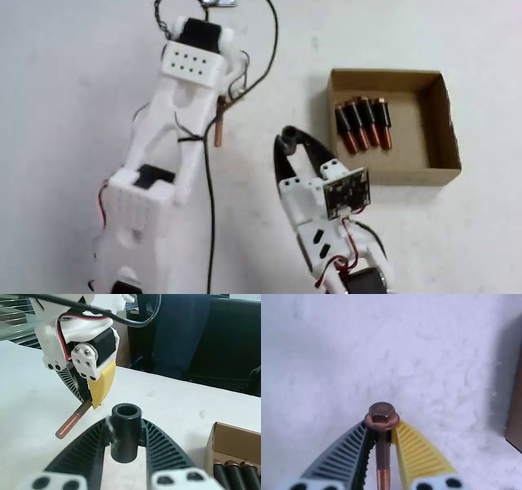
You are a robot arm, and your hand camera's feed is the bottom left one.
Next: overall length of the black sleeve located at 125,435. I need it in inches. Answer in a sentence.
In the real world, the longest dimension of the black sleeve located at 125,435 is about 1.6 inches.
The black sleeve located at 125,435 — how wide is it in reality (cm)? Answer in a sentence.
Side to side, the width of the black sleeve located at 125,435 is about 2.0 centimeters.
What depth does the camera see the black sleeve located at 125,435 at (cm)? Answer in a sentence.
From the viewpoint of this photo, the black sleeve located at 125,435 is 11.9 centimeters away.
